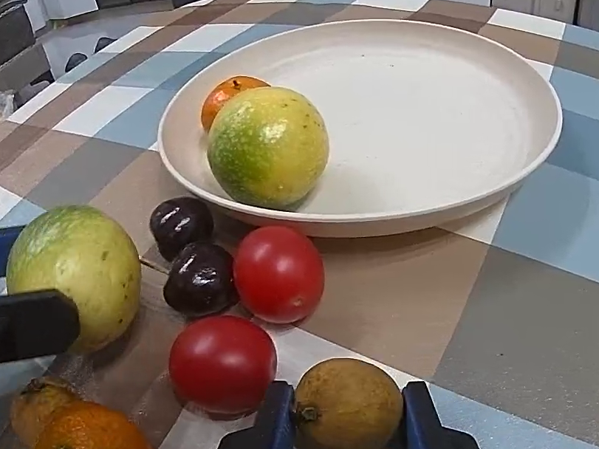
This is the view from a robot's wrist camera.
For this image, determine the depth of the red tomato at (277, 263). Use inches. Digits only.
5.5
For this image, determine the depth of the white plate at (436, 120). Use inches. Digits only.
8.9
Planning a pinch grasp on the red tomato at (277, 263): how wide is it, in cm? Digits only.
2.9
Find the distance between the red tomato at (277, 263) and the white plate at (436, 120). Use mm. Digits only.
137
